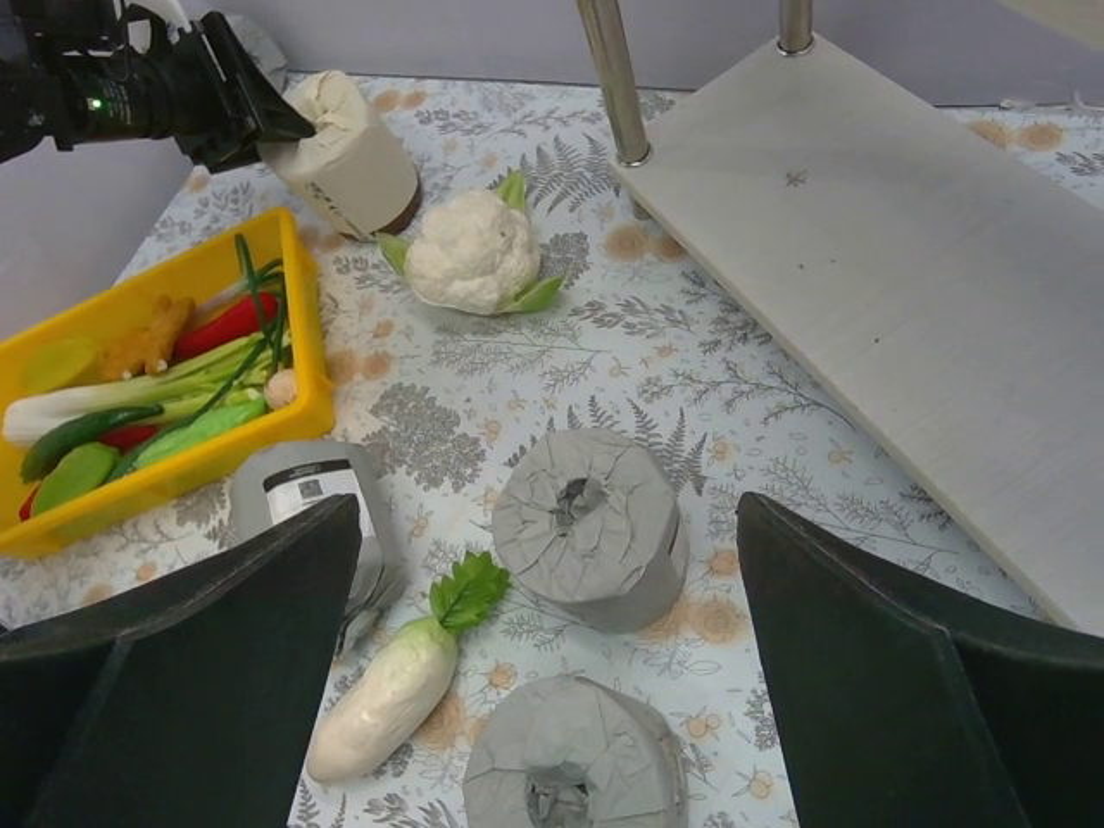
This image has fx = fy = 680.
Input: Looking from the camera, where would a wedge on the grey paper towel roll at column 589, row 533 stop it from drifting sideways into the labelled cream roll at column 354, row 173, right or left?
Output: left
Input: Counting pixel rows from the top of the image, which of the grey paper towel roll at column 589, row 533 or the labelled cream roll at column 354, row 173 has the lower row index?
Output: the labelled cream roll
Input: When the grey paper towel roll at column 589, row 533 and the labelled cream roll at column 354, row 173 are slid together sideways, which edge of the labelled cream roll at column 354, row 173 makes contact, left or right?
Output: right
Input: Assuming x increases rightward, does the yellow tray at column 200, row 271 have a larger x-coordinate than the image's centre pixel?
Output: no
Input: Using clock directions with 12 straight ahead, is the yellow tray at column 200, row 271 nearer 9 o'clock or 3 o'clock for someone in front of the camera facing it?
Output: 3 o'clock
